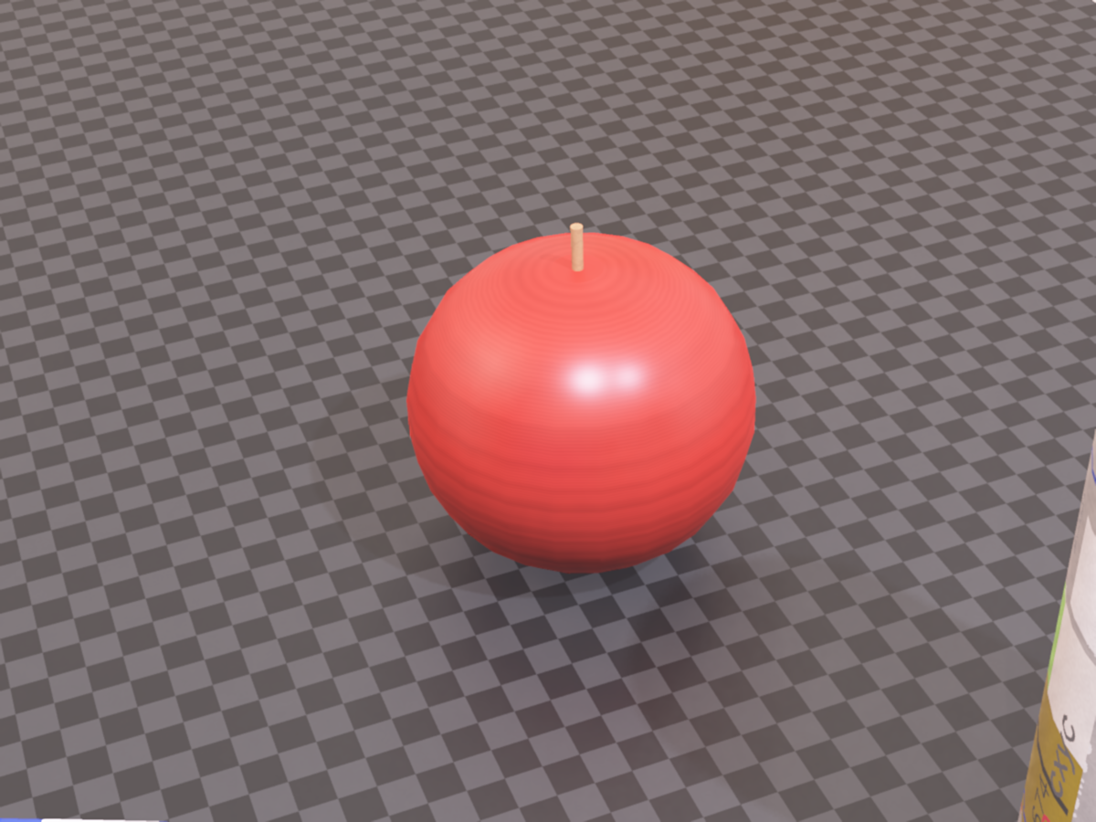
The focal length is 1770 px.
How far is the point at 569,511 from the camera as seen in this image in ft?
1.190

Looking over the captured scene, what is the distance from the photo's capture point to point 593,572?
1.262ft

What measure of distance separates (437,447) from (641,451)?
45 mm

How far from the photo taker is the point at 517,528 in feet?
1.210

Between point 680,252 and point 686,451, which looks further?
point 680,252

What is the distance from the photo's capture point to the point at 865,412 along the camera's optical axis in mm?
445

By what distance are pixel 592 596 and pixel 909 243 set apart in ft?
0.559

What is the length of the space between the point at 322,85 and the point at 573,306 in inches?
10.30

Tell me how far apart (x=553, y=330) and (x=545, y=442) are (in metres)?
0.023

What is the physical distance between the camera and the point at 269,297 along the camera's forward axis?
49.5cm

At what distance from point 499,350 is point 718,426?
48mm

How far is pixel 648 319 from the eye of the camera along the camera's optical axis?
36.3 centimetres

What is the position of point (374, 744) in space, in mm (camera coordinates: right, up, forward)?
(-36, -68, 363)

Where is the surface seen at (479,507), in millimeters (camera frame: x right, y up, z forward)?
(-14, -20, 371)

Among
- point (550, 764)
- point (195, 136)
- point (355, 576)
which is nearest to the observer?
point (550, 764)

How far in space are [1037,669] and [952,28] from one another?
30.7 centimetres

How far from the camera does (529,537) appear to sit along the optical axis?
0.370 meters

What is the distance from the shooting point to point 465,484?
369 millimetres

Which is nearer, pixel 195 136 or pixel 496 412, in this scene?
pixel 496 412

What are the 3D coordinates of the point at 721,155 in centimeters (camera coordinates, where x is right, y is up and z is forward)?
(5.4, 7.9, 54.9)

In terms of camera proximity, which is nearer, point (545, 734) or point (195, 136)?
point (545, 734)

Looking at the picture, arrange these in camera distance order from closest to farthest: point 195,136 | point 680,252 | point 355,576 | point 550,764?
point 550,764 < point 355,576 < point 680,252 < point 195,136

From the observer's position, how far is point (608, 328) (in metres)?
0.360
